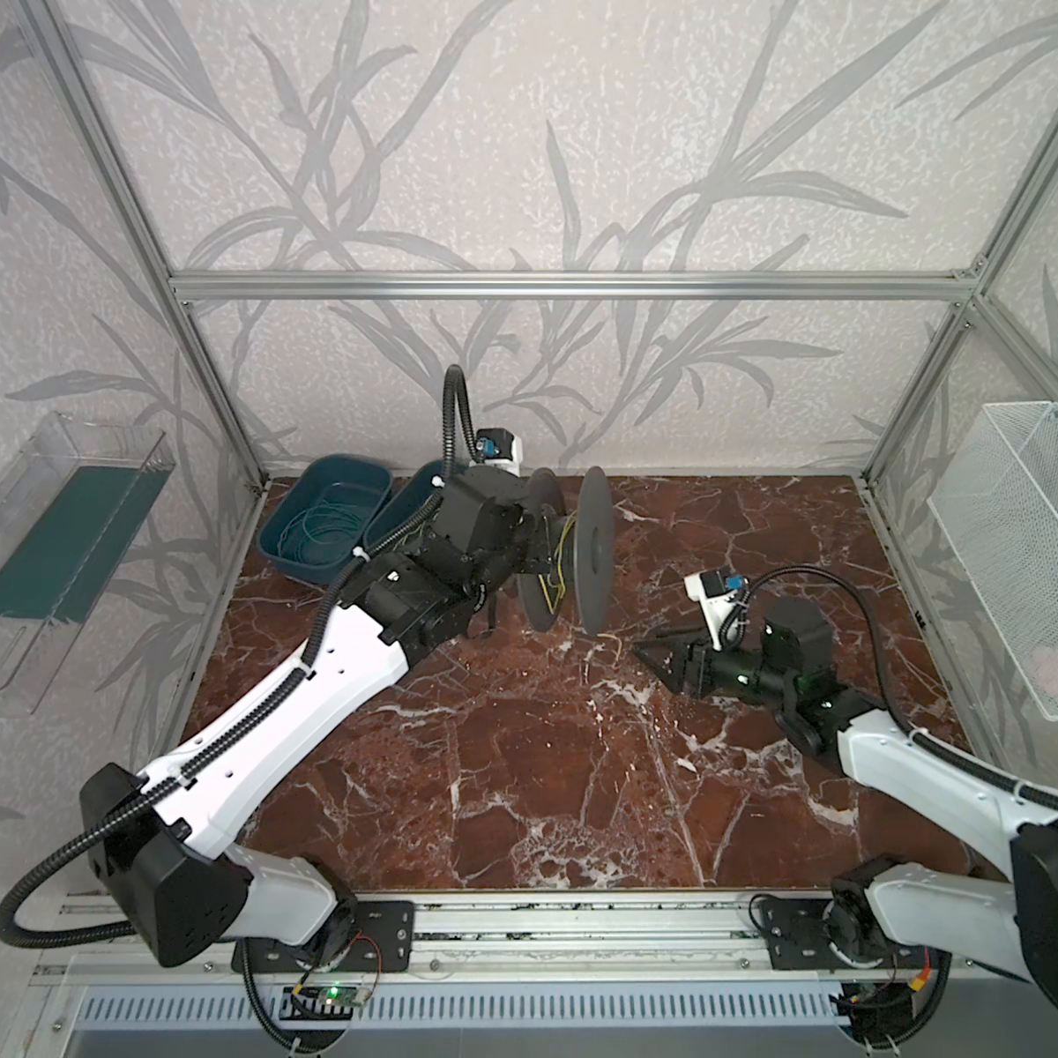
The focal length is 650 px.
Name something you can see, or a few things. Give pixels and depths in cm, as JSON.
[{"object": "green coiled cable", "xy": [321, 532], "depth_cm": 114.7}, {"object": "aluminium frame rail", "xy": [972, 288], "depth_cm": 96.2}]
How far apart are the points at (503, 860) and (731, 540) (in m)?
0.642
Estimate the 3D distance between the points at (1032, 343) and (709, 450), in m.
0.512
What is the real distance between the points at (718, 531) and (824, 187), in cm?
54.4
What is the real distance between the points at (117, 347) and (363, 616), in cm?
66.8
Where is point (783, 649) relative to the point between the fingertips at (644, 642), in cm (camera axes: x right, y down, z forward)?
11.8, -2.0, -15.6
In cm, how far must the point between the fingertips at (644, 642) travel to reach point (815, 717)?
24.0
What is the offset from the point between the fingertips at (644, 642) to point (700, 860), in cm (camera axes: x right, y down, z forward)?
6.6, 26.9, -1.8
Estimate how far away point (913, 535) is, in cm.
117.6
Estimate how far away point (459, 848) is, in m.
0.816
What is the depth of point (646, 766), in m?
0.886
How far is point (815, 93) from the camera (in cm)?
80.2
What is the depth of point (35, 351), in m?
0.740
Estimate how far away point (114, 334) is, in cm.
87.8
